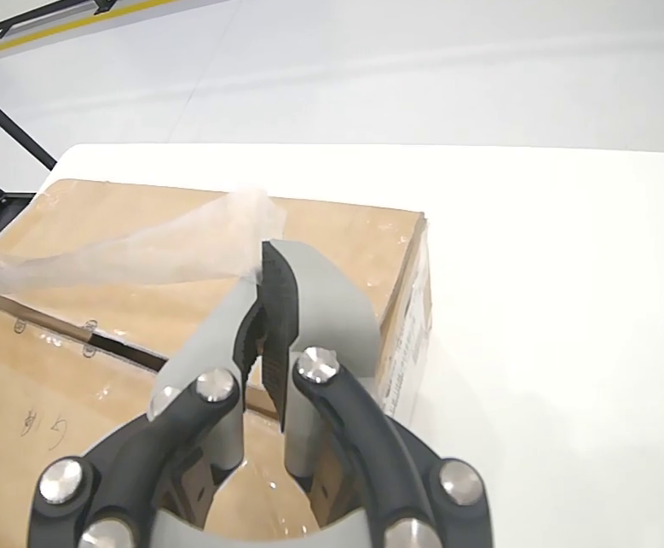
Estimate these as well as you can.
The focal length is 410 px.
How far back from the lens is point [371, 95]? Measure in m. 1.302 meters
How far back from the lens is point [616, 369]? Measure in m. 0.322 meters
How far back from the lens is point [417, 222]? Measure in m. 0.222 meters
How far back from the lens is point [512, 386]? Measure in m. 0.333 meters
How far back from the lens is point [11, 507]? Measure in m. 0.202 meters
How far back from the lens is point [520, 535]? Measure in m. 0.291 meters
